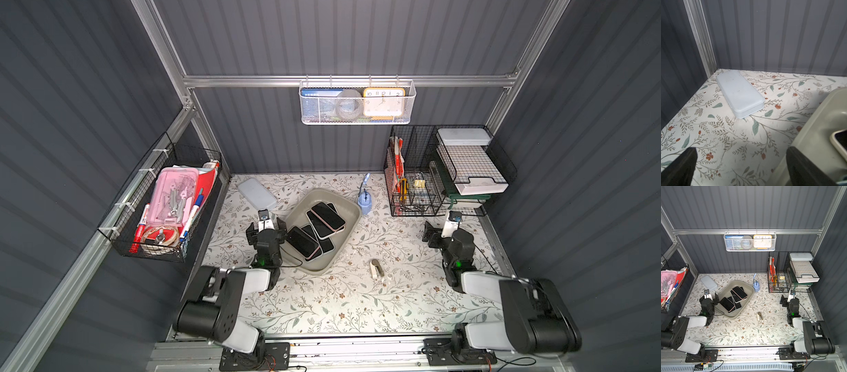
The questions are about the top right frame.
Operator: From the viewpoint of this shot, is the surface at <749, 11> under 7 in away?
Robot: no
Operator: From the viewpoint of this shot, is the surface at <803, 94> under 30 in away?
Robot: yes
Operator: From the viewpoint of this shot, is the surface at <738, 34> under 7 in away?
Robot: no
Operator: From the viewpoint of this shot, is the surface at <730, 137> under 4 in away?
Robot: no
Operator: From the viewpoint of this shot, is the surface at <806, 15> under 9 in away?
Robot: no
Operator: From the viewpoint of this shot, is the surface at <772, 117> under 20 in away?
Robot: yes
